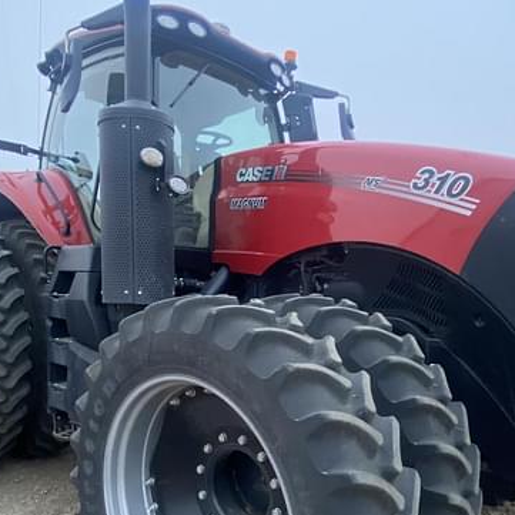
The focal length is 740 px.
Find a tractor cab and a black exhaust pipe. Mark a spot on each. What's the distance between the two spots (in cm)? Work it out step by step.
Tractor cab: pixel (187, 92), depth: about 383.7 cm
Black exhaust pipe: pixel (136, 159), depth: about 307.0 cm
Offset across the image: about 54.2 cm
Depth offset = 383.7 - 307.0 = 76.7 cm
Straight-line distance = sqrt(offset across the image^2 + depth offset^2) = sqrt(54.2^2 + 76.7^2) = 93.9 cm
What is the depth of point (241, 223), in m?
3.336
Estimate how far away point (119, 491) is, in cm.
268.3
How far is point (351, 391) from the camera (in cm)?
212.4
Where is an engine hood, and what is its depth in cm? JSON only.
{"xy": [365, 197], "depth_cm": 287.6}
